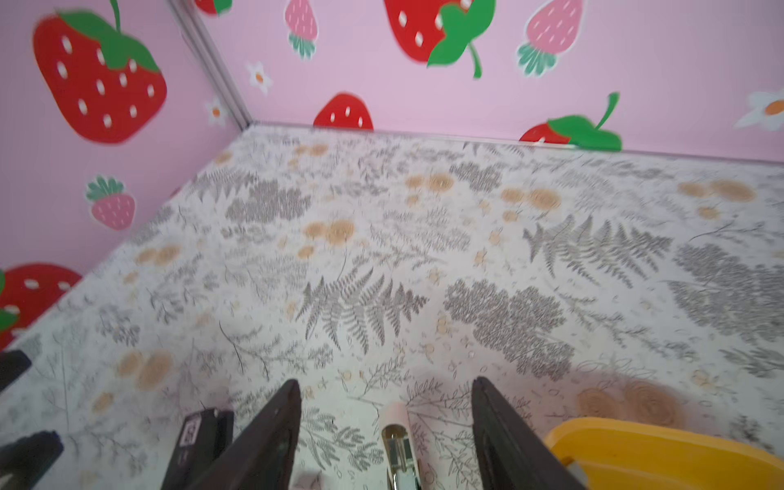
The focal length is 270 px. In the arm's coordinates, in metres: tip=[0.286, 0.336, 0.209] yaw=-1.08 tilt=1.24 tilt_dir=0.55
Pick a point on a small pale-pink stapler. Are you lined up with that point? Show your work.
Small pale-pink stapler: at (396, 437)
Where the gripper would land if it went straight down: (424, 468)
Offset right in the image ≈ -0.014 m
Offset up in the image ≈ 0.010 m
Image right, in the arm's axes = (cos(yaw), sin(yaw)) = (cos(-1.08), sin(-1.08)) = (0.471, -0.882)
Image up, in the arm's axes = (-sin(yaw), cos(yaw)) = (0.882, 0.471)
Move = offset right × image right + offset up × image up = -0.014 × (0.471, -0.882) + 0.010 × (0.882, 0.471) = (0.002, 0.017) m
Target = tip + move = (0.286, 0.336) + (0.002, 0.017) = (0.288, 0.353) m
Distance to move = √(0.002² + 0.017²) = 0.017 m
Lined up (within 0.02 m)? 0.017 < 0.02, so yes
